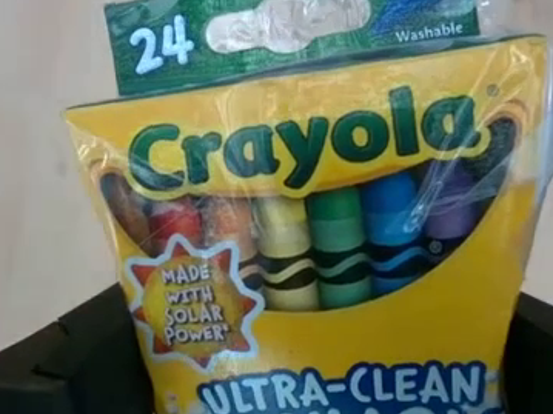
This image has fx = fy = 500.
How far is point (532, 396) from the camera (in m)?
0.079
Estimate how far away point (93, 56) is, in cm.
20.4
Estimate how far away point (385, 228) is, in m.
0.068
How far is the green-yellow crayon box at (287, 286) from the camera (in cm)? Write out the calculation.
Real size ≈ 5.8 cm
Edge pixels: (129, 308), (526, 254)
Apparent size = sqrt((526 - 129)^2 + (308 - 254)^2) = 401 px
Depth = focal length * real size / apparent size = 500 * 5.8 / 401 = 7.2 cm
